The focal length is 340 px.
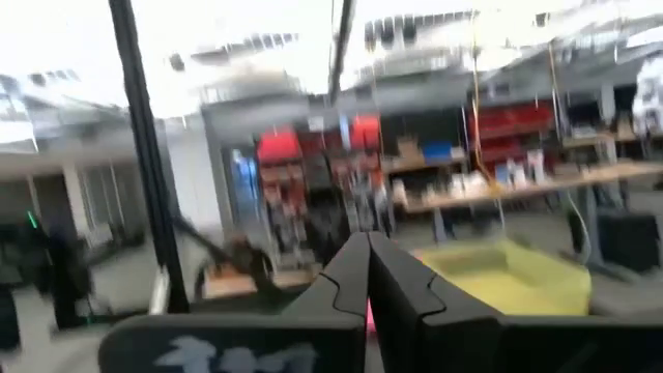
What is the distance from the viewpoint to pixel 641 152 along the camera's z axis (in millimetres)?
2877

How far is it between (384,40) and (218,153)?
2.44 metres

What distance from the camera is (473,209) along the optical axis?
3123 mm

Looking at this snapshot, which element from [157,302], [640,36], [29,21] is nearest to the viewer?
[157,302]

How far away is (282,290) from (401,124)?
3.93 m

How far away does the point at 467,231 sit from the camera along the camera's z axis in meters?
3.14

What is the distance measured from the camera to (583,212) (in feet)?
8.12

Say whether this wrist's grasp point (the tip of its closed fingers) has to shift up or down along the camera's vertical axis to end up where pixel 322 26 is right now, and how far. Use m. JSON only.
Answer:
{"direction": "up", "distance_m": 1.521}

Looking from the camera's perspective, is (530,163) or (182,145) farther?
(182,145)

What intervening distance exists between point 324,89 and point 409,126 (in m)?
1.20

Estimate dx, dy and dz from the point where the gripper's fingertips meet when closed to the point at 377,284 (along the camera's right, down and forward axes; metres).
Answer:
(0.001, 0.006, -0.024)

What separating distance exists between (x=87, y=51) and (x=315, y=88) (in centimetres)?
231.4

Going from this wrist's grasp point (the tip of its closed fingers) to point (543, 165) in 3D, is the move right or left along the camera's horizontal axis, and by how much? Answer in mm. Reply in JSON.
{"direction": "right", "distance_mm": 1448}

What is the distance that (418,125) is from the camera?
4.38m

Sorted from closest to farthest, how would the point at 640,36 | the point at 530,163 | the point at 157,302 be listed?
the point at 157,302 → the point at 530,163 → the point at 640,36

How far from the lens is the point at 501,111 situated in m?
4.31

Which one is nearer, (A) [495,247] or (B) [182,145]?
(A) [495,247]

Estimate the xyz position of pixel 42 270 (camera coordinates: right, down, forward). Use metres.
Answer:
(-0.573, 0.163, 0.656)

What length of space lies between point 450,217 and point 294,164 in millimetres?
1275

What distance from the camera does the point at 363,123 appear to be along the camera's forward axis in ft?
7.53

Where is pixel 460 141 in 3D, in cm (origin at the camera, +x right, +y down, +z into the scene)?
(165.6, -60.9, 434.3)

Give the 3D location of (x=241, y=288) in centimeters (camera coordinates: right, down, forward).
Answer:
(-21.1, 23.3, 78.0)

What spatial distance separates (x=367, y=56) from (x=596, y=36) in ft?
9.04

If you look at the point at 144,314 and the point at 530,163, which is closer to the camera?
the point at 144,314

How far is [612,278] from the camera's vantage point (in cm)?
235.0

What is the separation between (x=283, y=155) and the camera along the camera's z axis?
2316 mm

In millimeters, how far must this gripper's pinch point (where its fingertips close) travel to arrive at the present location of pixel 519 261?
644
